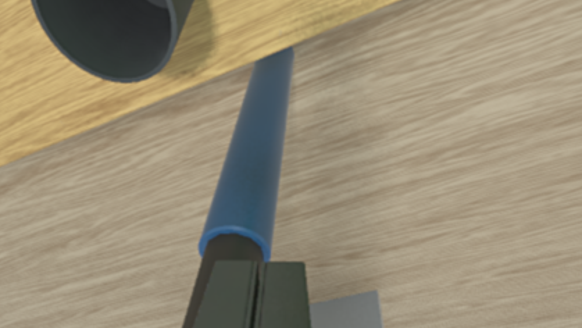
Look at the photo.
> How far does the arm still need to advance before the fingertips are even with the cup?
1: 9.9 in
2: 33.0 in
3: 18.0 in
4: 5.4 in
1
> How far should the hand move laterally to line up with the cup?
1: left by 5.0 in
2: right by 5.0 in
1
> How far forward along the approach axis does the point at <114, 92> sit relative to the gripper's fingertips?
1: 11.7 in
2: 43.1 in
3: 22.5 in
1
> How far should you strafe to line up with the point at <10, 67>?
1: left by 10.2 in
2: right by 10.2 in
1
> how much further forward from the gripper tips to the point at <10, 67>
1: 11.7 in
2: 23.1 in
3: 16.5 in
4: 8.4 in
1
